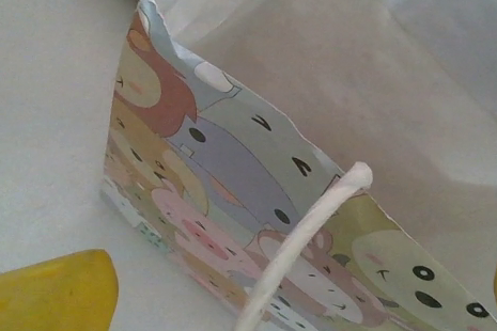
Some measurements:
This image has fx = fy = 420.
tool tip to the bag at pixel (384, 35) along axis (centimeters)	14
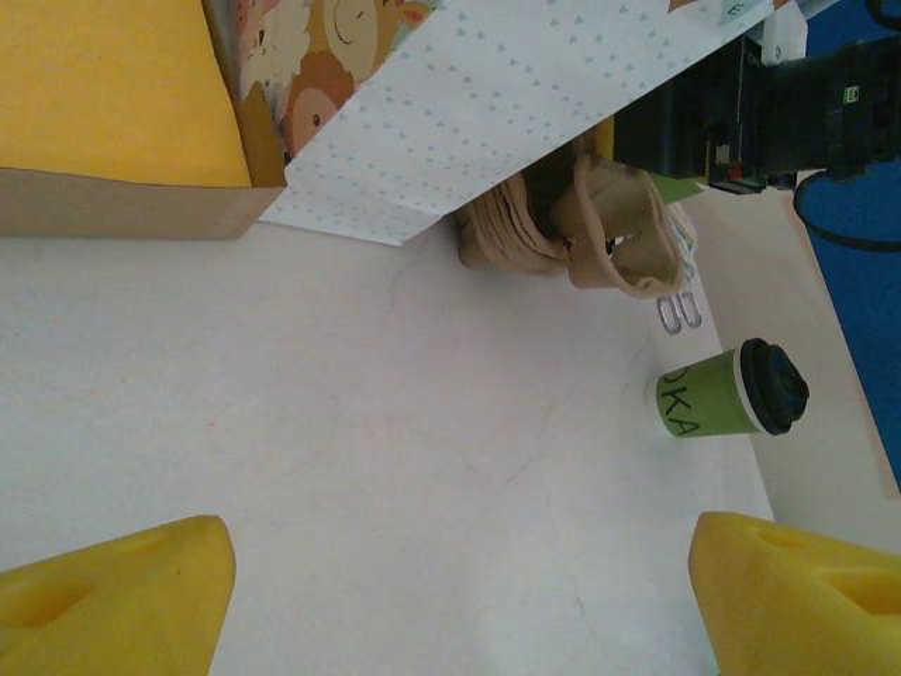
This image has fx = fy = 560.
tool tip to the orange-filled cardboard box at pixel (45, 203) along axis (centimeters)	14
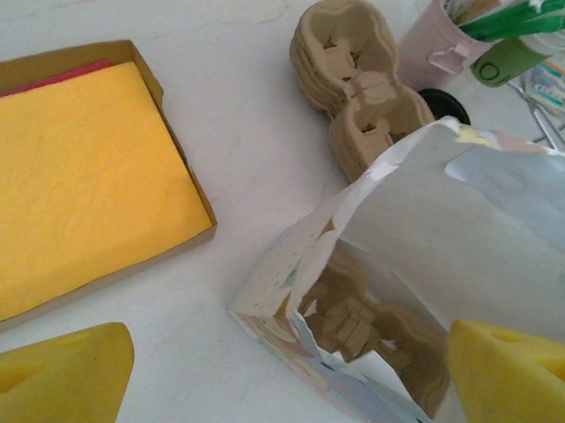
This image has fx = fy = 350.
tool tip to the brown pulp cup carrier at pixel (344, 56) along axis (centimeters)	38
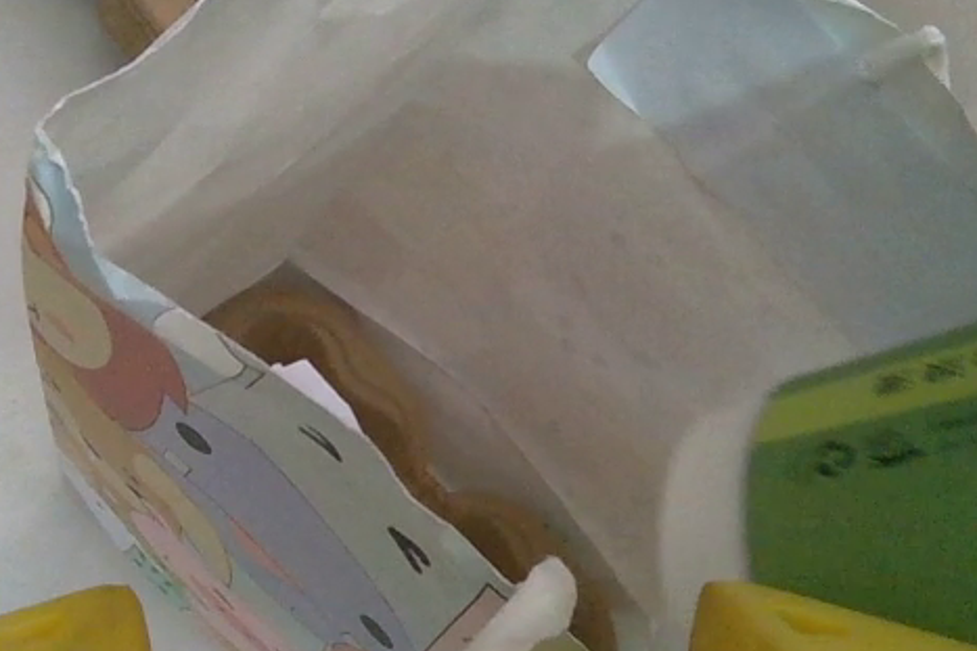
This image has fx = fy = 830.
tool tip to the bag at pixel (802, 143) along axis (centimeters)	9
